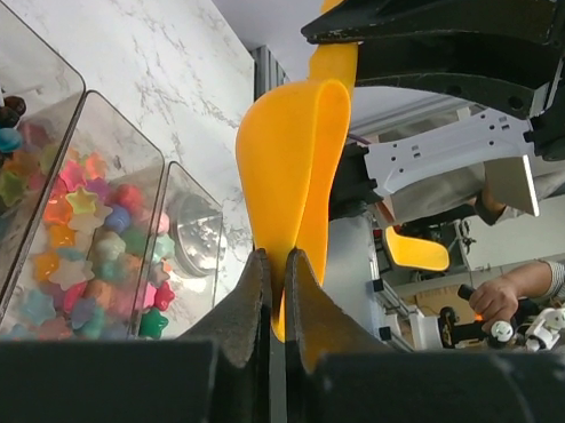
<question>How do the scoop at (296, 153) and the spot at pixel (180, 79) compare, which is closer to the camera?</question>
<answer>scoop at (296, 153)</answer>
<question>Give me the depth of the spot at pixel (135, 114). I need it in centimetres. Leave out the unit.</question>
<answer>41.7</answer>
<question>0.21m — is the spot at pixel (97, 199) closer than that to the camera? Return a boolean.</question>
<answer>False</answer>
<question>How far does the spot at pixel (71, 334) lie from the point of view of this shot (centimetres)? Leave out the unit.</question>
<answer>27.8</answer>
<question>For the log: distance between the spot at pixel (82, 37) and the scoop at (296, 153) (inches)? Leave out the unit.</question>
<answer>11.9</answer>
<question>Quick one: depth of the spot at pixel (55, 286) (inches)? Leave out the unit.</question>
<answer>11.1</answer>
